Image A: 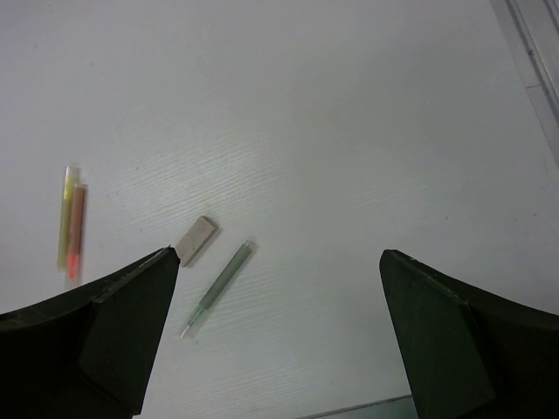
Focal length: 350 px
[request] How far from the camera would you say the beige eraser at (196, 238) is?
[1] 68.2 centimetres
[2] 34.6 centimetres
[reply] 2
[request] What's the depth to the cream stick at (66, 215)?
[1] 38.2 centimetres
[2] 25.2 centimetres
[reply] 1
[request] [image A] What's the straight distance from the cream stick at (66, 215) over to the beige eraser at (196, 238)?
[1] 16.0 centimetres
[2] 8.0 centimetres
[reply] 1
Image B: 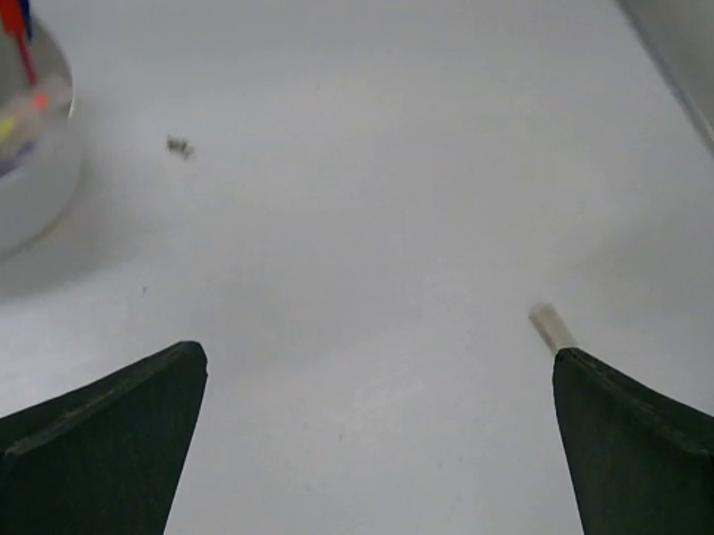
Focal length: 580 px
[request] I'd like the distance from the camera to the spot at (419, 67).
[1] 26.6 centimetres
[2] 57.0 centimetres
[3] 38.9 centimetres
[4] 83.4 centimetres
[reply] 2
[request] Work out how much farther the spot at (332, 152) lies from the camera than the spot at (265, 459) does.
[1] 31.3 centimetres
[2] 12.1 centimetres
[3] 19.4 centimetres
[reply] 2
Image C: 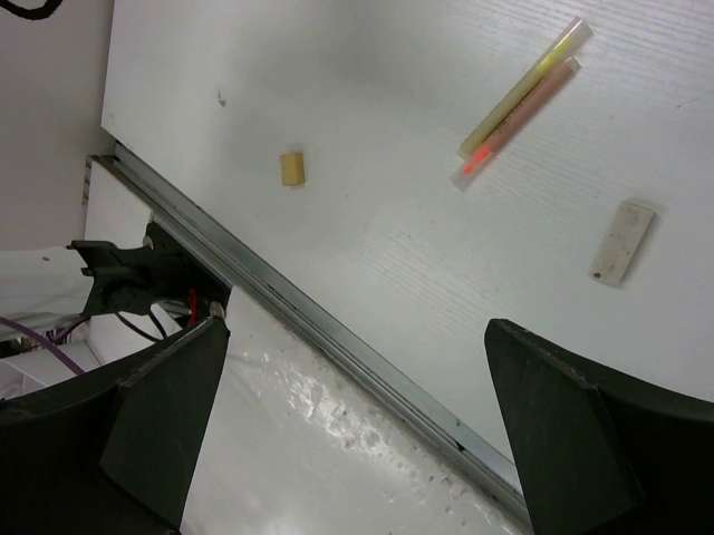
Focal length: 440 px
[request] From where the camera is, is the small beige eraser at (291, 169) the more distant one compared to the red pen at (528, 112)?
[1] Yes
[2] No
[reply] 1
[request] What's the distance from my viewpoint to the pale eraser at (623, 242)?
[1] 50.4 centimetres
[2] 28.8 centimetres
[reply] 2
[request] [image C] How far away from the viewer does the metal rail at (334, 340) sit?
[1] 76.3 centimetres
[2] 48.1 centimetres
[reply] 2
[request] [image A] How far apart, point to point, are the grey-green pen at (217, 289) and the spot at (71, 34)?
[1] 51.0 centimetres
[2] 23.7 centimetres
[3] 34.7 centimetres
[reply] 3
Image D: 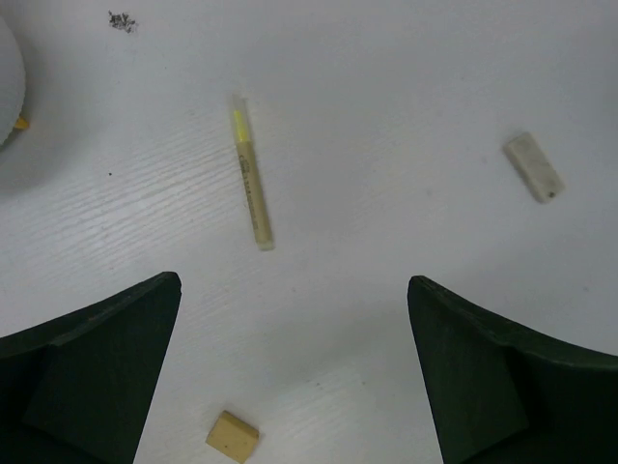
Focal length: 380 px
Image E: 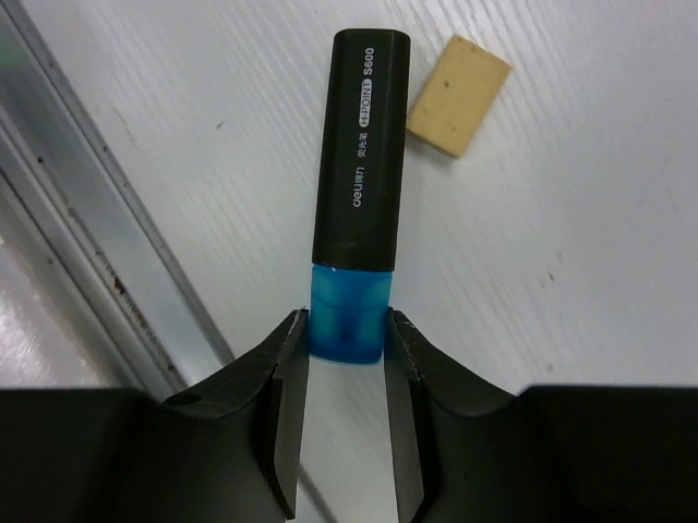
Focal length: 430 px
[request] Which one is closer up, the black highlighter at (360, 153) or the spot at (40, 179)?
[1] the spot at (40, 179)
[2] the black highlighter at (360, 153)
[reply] 2
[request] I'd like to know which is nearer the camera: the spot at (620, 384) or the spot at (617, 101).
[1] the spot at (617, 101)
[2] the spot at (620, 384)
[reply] 1
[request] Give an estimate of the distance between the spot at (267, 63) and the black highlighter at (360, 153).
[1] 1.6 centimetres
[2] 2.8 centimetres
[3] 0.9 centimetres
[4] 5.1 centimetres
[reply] 4
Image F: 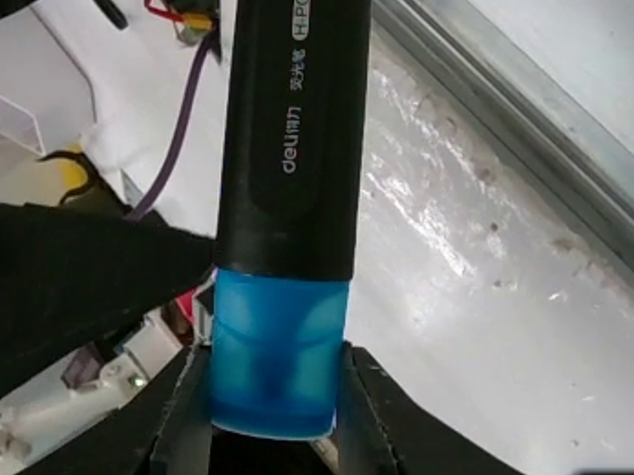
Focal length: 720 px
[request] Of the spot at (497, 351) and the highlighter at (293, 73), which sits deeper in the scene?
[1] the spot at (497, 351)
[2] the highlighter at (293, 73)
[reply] 1
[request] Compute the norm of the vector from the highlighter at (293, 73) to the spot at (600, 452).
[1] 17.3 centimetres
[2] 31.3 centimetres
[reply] 2
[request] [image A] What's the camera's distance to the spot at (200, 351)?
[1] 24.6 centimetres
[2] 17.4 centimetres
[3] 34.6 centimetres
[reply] 3
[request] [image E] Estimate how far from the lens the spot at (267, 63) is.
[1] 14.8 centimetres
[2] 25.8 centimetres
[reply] 1
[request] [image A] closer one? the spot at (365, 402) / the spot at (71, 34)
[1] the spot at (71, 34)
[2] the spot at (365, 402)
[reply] 2
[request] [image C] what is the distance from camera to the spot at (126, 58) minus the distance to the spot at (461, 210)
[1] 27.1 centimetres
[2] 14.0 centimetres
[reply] 1
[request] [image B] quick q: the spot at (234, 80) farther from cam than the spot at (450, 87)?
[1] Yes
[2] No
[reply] 2
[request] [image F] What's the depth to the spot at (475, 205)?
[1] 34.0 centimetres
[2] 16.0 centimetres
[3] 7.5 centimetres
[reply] 1
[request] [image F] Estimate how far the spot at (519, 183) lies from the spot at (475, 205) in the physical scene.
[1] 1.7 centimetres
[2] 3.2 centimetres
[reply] 2
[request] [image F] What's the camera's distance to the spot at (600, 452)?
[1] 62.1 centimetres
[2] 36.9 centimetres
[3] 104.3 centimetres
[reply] 2
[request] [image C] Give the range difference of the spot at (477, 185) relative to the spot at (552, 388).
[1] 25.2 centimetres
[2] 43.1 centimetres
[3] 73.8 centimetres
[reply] 1
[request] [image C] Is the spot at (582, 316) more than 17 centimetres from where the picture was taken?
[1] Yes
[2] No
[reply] 1
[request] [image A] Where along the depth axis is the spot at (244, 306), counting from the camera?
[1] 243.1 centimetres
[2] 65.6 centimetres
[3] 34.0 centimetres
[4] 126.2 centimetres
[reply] 3
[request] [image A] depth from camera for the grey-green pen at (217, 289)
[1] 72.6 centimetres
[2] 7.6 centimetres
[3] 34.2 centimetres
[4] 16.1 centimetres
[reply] 3
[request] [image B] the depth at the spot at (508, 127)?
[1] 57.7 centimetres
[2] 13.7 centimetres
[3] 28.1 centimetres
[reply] 1
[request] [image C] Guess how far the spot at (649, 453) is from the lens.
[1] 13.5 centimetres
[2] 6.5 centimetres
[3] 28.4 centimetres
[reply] 2
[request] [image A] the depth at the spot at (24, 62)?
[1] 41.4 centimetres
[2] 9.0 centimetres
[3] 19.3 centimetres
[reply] 1
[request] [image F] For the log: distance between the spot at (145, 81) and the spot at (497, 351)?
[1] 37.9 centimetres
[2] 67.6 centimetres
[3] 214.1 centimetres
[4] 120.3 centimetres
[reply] 1
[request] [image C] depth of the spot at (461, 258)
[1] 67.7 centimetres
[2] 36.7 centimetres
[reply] 2
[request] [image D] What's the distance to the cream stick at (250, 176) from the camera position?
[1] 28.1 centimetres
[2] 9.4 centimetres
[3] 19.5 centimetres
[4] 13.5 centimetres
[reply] 1
